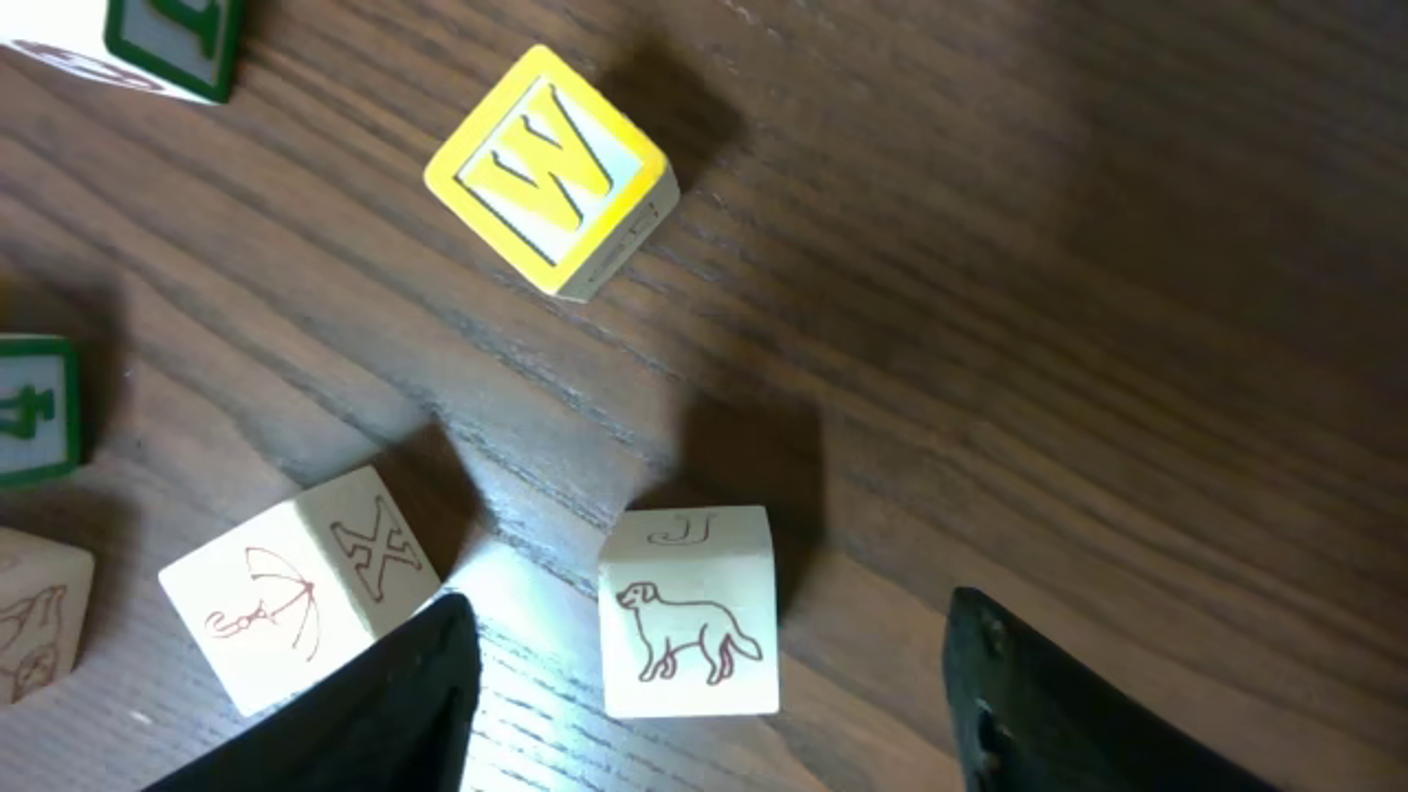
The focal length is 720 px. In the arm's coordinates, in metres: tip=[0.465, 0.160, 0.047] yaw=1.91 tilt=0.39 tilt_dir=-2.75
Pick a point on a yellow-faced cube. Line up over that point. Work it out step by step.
Yellow-faced cube: at (551, 174)
Spot straight below the gripper: (700, 596)
Error right in the picture ≈ -0.024 m
Error up in the picture ≈ 0.069 m
Picture right, in the arm's axes = (cos(yaw), sin(yaw)) = (cos(1.91), sin(1.91)) = (-0.333, 0.943)
Picture up, in the arm's axes = (-sin(yaw), cos(yaw)) = (-0.943, -0.333)
Move = error right × picture right + error up × picture up = -0.024 × (-0.333, 0.943) + 0.069 × (-0.943, -0.333) = (-0.057, -0.046) m
Target = tip + move = (0.465, 0.160) + (-0.057, -0.046) = (0.408, 0.114) m
Distance to move = √((-0.057)² + (-0.046)²) = 0.073 m
Lined up before moving (within 0.02 m)? 0.073 ≥ 0.02, so no
